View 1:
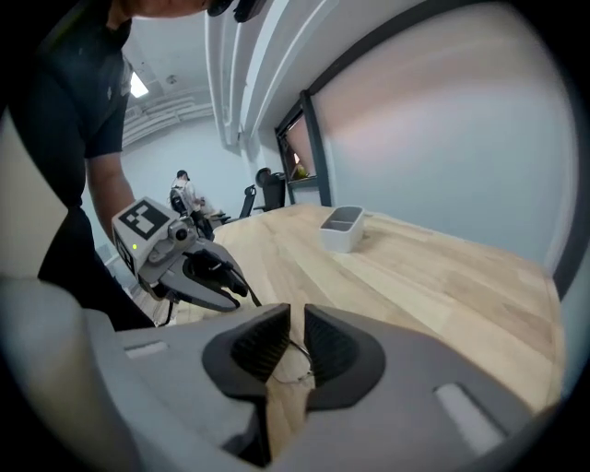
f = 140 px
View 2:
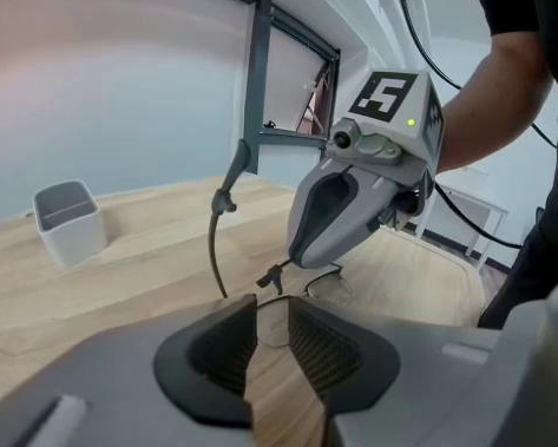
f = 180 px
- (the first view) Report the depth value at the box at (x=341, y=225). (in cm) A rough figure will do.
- Roughly 37 cm.
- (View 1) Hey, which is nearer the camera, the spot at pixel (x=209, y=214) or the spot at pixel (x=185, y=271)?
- Pretty sure it's the spot at pixel (x=185, y=271).
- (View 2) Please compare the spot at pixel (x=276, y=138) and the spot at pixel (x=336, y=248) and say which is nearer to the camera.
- The spot at pixel (x=336, y=248) is nearer.
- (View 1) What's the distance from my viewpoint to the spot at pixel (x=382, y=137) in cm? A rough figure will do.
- Roughly 68 cm from the viewpoint.
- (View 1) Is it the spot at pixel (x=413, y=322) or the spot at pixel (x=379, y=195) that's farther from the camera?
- I think the spot at pixel (x=379, y=195).
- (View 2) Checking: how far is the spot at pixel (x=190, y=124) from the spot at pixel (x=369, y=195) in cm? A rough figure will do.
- It comes to 96 cm.
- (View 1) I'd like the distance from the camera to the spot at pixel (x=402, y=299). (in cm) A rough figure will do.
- I'd say 18 cm.
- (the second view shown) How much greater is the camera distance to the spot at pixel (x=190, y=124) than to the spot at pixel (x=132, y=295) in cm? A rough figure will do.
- The gap is 62 cm.
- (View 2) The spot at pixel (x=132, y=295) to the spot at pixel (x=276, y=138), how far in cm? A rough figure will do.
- I'd say 120 cm.
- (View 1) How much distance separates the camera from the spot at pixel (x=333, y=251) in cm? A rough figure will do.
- 36 cm or so.
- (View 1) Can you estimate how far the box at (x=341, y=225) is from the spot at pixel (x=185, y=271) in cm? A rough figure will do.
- Around 36 cm, point to point.
